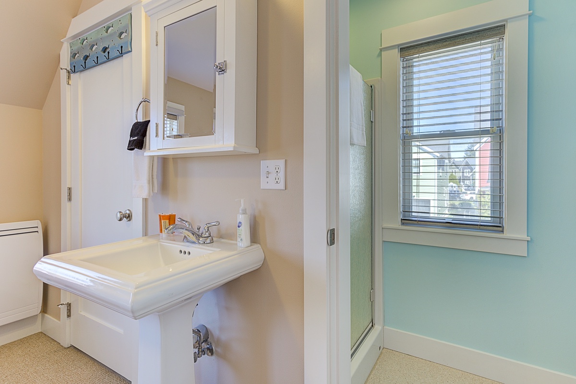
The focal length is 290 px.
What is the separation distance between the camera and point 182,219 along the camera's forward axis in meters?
1.33

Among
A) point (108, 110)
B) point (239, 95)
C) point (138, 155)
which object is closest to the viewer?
point (239, 95)

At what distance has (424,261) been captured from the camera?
73.7 inches

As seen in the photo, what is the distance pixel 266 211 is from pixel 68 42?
1921mm

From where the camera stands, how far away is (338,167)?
42.1 inches

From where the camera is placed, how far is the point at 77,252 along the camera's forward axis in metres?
1.11

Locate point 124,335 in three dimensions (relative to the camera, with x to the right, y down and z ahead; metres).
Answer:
(-0.94, 0.82, 1.66)

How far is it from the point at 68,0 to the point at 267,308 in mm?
2311

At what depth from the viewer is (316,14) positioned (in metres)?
1.03

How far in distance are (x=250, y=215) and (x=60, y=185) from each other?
169 cm

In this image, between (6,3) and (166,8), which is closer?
(166,8)

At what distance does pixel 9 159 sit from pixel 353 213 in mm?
2410

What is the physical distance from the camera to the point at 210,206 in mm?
1339

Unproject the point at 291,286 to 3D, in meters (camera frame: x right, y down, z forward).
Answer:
(0.01, 0.37, 1.12)

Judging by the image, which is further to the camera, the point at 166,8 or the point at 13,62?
the point at 13,62

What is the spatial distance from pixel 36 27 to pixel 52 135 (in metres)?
0.71

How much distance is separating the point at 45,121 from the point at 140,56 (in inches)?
49.7

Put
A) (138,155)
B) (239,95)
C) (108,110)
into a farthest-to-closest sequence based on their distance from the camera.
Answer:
(108,110) → (138,155) → (239,95)

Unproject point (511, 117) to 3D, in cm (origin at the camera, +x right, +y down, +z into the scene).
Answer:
(122, -41, 159)

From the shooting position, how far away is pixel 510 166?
62.7 inches

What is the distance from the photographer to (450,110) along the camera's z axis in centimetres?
180

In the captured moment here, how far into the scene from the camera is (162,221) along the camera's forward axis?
139cm
